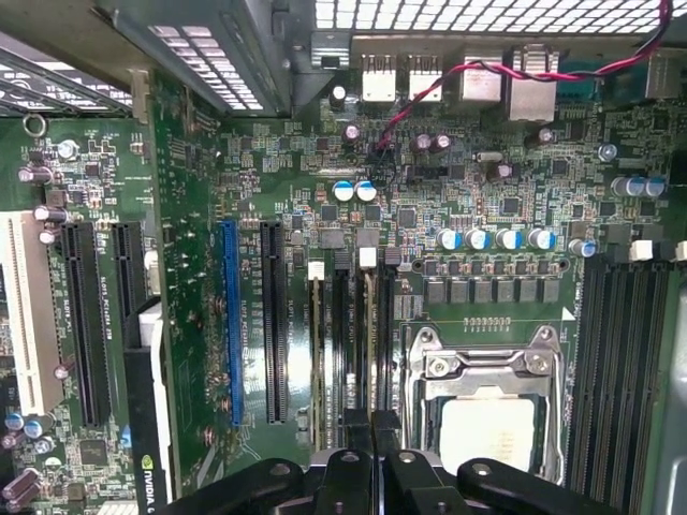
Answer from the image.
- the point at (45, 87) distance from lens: 5 inches
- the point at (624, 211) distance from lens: 7 inches
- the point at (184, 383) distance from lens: 5 inches
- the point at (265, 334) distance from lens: 7 inches
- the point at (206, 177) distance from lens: 6 inches
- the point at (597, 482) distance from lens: 8 inches
